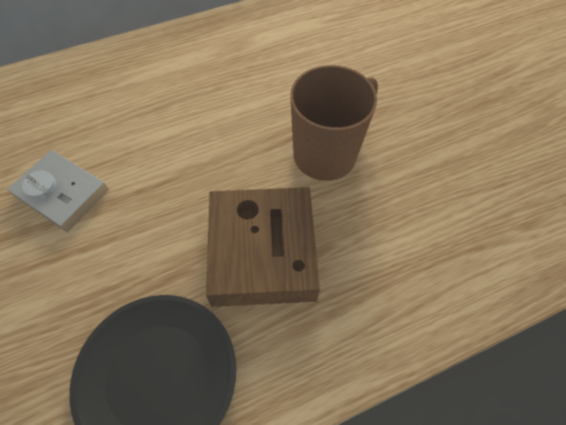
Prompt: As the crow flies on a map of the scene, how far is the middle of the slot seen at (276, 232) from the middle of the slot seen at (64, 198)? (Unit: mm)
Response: 232 mm

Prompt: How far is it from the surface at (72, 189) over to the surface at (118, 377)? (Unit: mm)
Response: 205 mm

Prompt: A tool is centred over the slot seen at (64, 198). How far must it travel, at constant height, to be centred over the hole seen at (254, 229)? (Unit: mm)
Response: 210 mm

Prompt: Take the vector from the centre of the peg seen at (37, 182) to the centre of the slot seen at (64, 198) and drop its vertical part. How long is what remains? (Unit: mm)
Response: 32 mm

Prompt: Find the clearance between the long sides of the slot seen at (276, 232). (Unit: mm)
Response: 11 mm

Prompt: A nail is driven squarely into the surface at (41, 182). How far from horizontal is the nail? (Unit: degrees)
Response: 90°

